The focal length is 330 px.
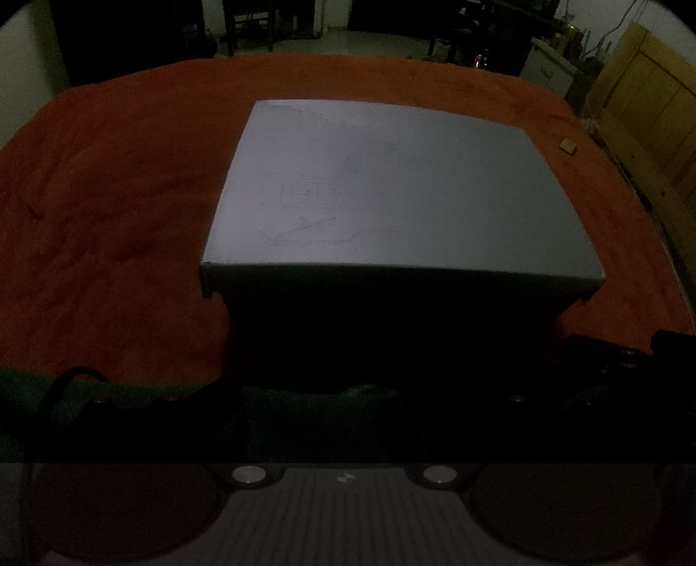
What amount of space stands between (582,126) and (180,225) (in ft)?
3.696

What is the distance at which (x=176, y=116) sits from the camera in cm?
48.3

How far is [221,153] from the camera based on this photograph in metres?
0.435

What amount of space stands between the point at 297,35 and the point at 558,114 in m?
2.854

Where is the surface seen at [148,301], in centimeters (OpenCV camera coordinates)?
(-22.1, 0.5, 31.3)

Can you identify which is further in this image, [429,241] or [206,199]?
[206,199]

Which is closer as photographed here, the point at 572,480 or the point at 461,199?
the point at 572,480

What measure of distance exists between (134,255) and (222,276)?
0.223 metres

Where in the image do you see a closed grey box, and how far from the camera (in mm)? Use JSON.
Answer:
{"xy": [391, 187], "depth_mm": 255}

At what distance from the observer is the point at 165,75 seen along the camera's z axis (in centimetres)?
59.5

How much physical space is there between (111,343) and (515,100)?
103.6cm

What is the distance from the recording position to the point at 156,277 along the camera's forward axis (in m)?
0.329

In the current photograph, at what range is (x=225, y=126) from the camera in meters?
0.471

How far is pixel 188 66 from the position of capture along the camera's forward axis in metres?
0.627

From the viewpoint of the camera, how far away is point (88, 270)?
322 mm

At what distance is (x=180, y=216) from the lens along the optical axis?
0.372m

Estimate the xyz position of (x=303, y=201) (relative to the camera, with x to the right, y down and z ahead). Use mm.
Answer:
(-33, -72, 238)

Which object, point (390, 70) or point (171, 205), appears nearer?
point (171, 205)
